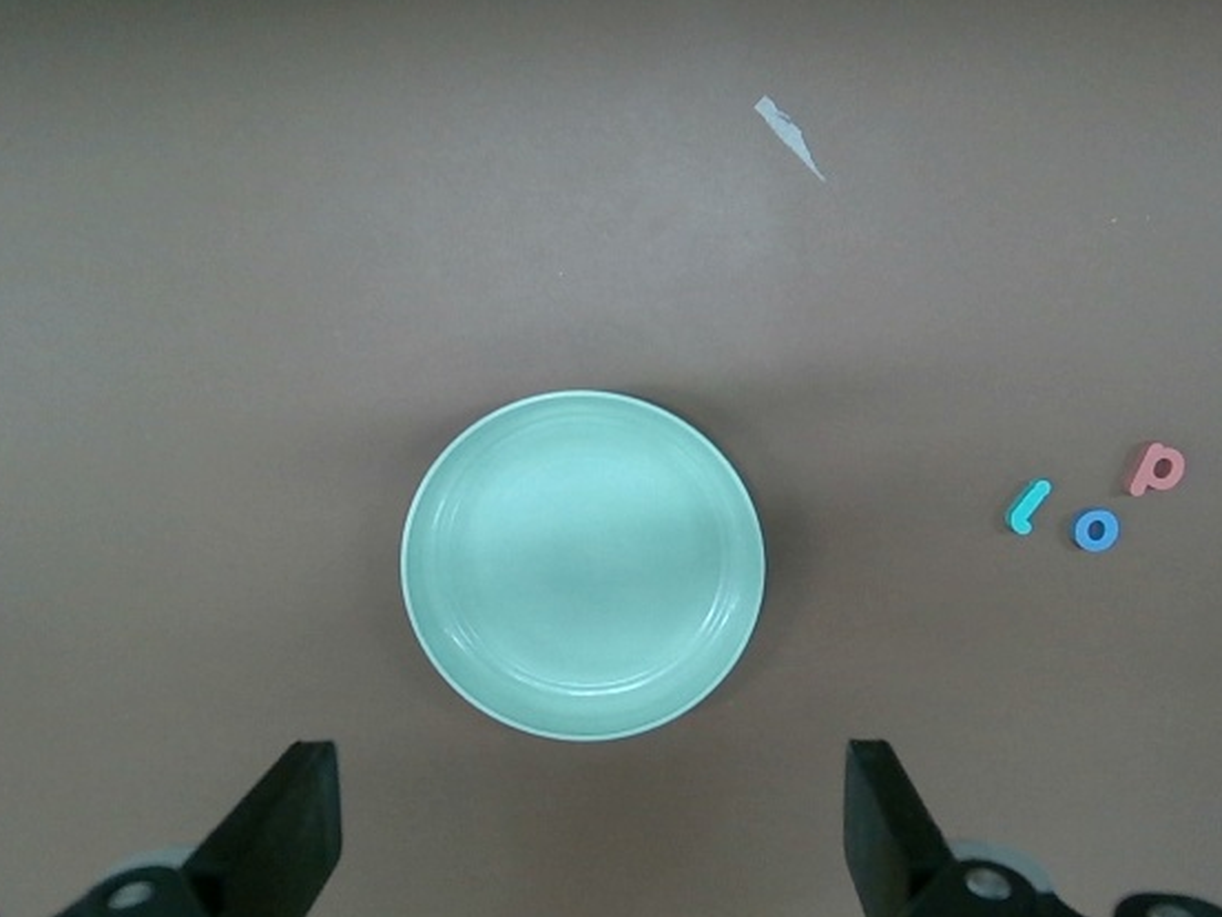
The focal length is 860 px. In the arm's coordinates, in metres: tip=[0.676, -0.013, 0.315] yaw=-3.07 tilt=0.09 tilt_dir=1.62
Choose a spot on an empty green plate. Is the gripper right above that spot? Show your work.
Empty green plate: at (583, 561)
Where the gripper would land: (631, 444)
Offset right in the picture ≈ -0.029 m
Offset up in the picture ≈ -0.067 m
Picture right, in the arm's axes = (cos(yaw), sin(yaw)) = (cos(-3.07), sin(-3.07)) = (-0.997, -0.072)
Picture up, in the arm's axes = (-sin(yaw), cos(yaw)) = (0.072, -0.997)
Move = offset right · picture right + offset up · picture up = -0.029 · (-0.997, -0.072) + (-0.067) · (0.072, -0.997) = (0.024, 0.069) m
Goal = tip + move = (0.676, -0.013) + (0.024, 0.069) = (0.700, 0.056) m
Distance to move = √(0.024² + 0.069²) = 0.073 m
Lined up (within 0.02 m)? 0.073 ≥ 0.02, so no
